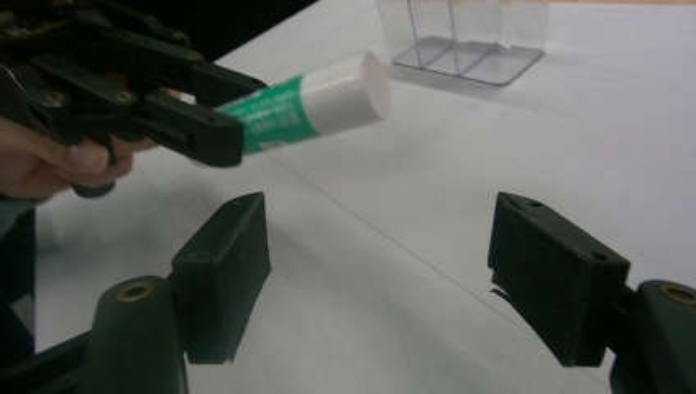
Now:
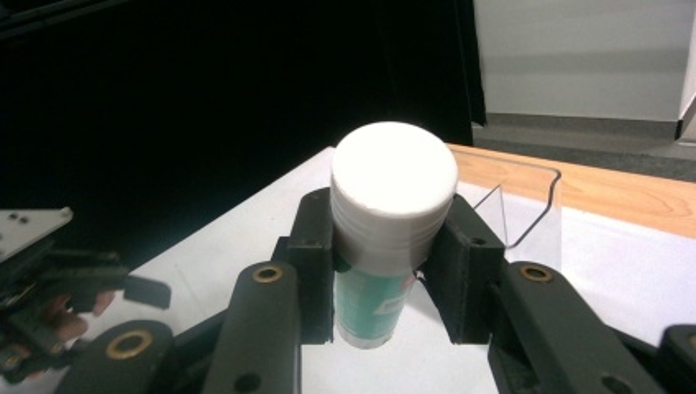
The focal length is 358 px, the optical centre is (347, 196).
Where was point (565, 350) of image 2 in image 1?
on the gripper
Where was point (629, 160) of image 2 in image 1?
hidden
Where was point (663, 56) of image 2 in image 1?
out of view
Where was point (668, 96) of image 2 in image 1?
out of view
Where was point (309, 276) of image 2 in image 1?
on the gripper
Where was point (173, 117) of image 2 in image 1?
out of view
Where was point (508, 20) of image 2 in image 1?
out of view
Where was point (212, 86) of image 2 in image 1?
out of view
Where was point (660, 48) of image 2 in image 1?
out of view
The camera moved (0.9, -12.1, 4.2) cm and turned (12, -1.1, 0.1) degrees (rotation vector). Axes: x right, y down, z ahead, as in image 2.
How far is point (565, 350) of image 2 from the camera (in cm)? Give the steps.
Match in image 1: it moves with the camera, so can't triangulate
Depth ≈ 5.2 cm
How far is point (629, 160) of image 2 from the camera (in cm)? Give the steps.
Match in image 1: hidden, so can't triangulate
Depth ≈ 135.8 cm
